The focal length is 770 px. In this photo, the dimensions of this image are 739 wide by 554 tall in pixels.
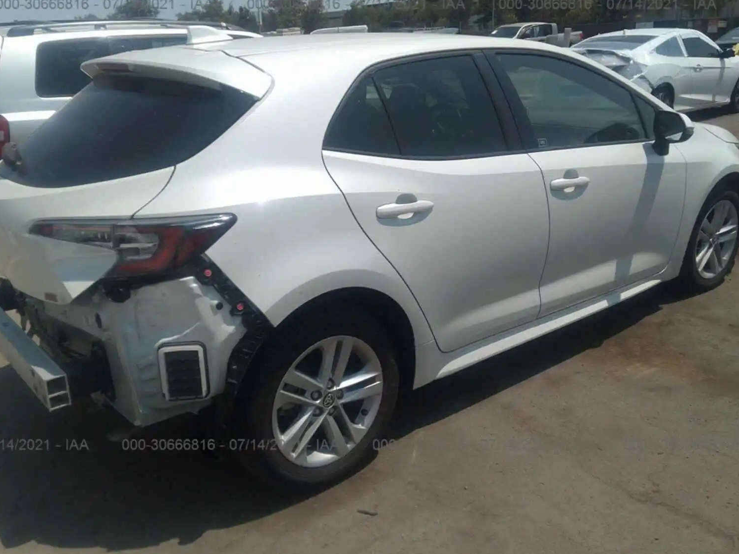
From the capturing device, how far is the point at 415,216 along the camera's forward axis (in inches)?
129

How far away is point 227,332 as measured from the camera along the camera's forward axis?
9.07 ft

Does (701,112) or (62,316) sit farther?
(701,112)

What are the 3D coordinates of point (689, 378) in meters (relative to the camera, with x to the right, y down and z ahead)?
(1.75, 0.56, 4.20)

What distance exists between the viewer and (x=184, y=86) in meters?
3.09

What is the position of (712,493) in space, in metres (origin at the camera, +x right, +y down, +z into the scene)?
(1.44, 0.91, 3.23)

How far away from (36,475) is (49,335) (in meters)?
0.72

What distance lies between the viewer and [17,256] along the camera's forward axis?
3.00m

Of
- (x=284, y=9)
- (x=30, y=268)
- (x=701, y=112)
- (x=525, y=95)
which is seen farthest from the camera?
(x=284, y=9)

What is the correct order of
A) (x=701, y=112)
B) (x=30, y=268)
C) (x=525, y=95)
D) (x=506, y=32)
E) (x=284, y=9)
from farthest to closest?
(x=284, y=9)
(x=506, y=32)
(x=701, y=112)
(x=525, y=95)
(x=30, y=268)

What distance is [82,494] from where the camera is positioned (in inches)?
131

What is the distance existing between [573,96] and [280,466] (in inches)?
104

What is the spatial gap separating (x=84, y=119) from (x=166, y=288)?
42.9 inches

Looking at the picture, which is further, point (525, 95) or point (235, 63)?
point (525, 95)

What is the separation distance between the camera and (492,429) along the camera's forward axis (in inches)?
148

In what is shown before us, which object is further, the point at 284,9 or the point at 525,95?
the point at 284,9

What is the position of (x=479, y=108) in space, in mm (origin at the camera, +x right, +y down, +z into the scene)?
(540, -825, 3739)

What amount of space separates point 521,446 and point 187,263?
184 cm

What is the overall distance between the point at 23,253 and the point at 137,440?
1107 millimetres

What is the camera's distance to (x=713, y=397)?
13.1 feet

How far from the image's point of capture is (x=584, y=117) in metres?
4.30

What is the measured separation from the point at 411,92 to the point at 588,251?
1373 millimetres

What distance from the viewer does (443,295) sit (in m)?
3.46
